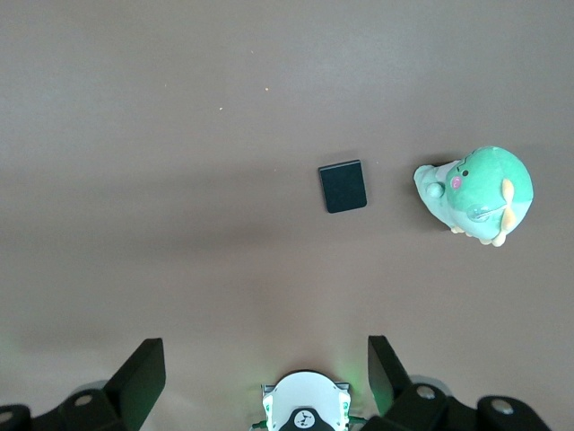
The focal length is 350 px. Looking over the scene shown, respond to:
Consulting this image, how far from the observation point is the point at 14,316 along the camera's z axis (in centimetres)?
71.9

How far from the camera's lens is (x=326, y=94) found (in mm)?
567

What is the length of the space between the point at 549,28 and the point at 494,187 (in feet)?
0.997

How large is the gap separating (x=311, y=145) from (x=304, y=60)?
0.136 meters

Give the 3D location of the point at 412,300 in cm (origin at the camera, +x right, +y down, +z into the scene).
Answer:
(23.9, 16.2, 67.4)

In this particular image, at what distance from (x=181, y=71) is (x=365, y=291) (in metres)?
0.512

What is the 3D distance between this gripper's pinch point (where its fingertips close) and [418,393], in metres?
0.078

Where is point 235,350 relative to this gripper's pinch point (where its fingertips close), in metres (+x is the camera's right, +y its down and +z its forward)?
(-0.102, 0.220, 0.560)

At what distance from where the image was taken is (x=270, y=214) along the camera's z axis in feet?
2.074

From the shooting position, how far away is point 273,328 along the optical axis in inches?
27.71

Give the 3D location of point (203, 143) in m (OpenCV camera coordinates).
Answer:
(-0.148, -0.127, 0.598)

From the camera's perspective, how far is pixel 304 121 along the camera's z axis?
22.90 inches

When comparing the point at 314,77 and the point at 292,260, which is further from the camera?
the point at 292,260

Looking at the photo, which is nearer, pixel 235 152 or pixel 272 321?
pixel 235 152

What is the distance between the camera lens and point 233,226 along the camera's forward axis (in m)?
0.642

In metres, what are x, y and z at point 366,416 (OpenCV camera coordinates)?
(0.172, 0.442, 0.765)

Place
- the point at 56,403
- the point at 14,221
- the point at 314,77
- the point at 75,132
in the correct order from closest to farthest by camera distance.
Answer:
1. the point at 314,77
2. the point at 75,132
3. the point at 14,221
4. the point at 56,403

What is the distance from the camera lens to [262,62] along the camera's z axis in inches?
21.89

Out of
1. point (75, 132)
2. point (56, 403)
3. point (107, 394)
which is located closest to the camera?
point (107, 394)

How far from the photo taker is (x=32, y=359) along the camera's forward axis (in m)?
0.751

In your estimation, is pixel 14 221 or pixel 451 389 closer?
pixel 14 221

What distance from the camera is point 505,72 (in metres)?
0.546

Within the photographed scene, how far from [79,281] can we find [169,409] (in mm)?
351

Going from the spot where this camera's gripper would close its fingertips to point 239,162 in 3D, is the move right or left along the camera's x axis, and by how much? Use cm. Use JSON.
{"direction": "left", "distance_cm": 7.5}

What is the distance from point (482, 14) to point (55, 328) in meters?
0.976

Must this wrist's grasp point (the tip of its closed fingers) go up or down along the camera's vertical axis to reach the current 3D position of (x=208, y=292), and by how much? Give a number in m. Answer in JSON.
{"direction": "down", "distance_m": 0.089}

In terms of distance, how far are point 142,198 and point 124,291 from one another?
7.92 inches
